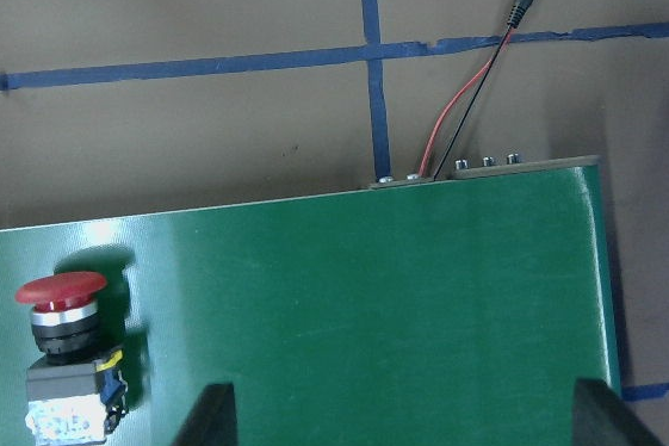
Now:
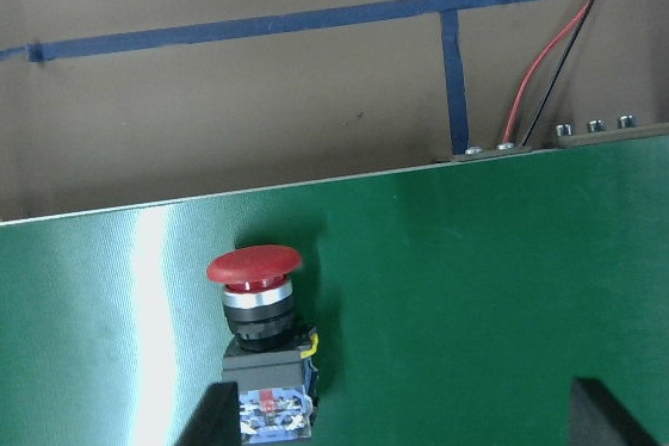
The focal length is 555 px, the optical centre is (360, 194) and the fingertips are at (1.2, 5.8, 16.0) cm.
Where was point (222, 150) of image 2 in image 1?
[170, 176]
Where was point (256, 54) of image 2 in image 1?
[205, 90]
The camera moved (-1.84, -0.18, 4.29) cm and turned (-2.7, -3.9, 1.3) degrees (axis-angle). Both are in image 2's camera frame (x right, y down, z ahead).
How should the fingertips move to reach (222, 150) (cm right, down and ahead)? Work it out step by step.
In image 1: (170, 176)
Lens distortion: small
Without the rotation = (170, 176) rotated by (2.7, 3.9, -1.3) degrees = (210, 154)
Shift in x = 210 - 222 = -12 px
Pixels from centre = 210 - 360 = -150 px
Depth = (focal length * move right - pixels from centre * move ahead) / shift = (555 * (-1.84) - (-150) * 4.29) / (-12) = (-1021.2 - (-643.5)) / (-12) = -377.7 / (-12) = 31.5 cm
Right of the camera = (x - centre x) * depth / focal length = (222 - 360) * 31.5 / 555 = -7.8 cm
Down from the camera = (y - centre y) * depth / focal length = (150 - 194) * 31.5 / 555 = -2.5 cm
Offset = (right, down, depth) - fingertips = (-7.8, -2.5, 31.5) - (1.2, 5.8, 16.0) = (-9.0, -8.3, 15.5) cm
If I closed now, would that point be between the fingertips? no
